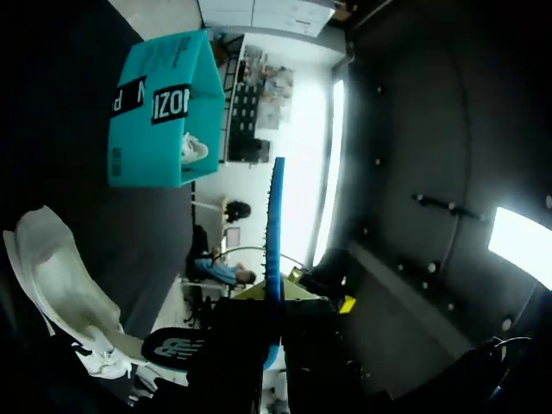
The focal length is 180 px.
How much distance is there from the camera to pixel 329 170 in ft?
11.01

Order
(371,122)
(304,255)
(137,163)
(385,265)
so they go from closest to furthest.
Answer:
(137,163) → (385,265) → (371,122) → (304,255)

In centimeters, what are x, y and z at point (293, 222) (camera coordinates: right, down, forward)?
(33.3, 21.6, 346.2)

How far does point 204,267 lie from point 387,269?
243.8 cm

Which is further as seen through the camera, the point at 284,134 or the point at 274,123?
the point at 284,134

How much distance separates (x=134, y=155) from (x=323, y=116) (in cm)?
353.0

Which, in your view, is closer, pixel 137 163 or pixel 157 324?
pixel 137 163

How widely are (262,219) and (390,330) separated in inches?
121.06

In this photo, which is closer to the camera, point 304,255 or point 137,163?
point 137,163

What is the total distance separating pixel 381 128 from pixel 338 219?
6.342ft

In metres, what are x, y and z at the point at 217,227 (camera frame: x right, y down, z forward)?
(-1.052, 0.282, 3.161)

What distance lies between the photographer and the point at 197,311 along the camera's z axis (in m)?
2.80

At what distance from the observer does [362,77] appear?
2.55 m

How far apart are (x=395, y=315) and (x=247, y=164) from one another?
3.55m

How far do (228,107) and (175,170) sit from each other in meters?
2.91

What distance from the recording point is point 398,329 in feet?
6.36

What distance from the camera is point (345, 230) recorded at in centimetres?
335.6

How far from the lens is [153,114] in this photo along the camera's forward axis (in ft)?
0.65

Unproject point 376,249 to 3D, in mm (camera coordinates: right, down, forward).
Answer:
(1682, 639, 2686)

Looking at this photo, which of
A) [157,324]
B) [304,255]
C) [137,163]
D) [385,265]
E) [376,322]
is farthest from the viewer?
[304,255]

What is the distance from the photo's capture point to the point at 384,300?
8.037ft

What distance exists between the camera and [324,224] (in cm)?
324.2

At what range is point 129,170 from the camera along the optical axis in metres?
0.22
